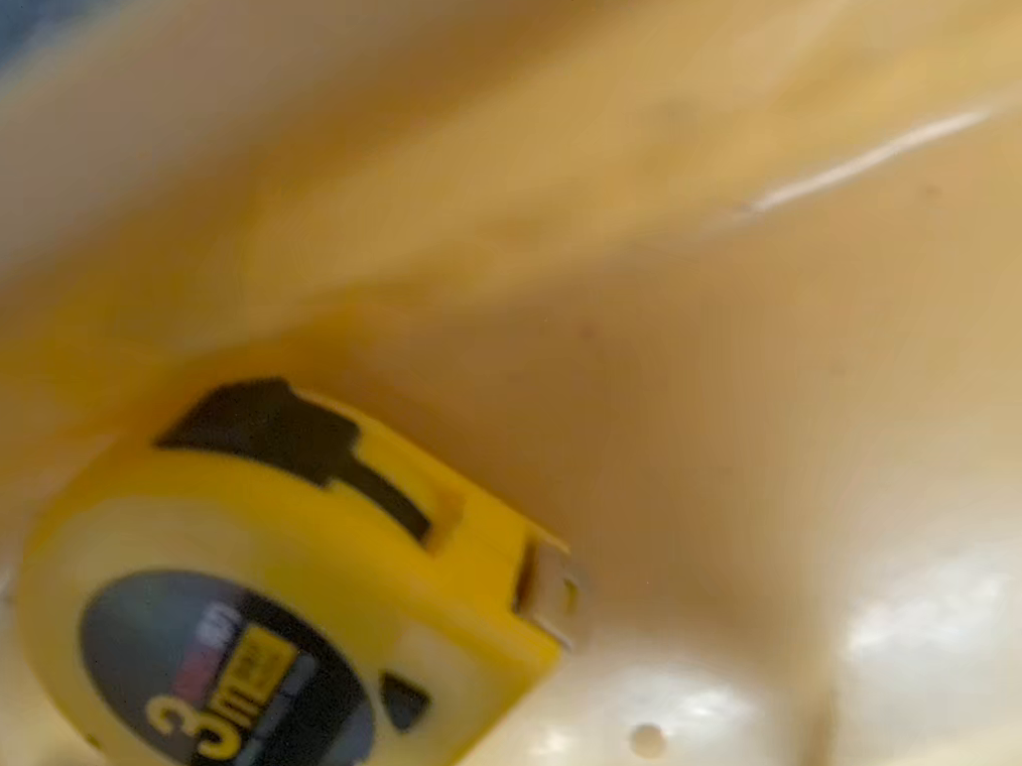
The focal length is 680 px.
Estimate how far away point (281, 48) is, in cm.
8.1
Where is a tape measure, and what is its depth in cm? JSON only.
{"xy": [295, 610], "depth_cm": 7.5}
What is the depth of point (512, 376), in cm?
8.9
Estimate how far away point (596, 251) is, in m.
0.083
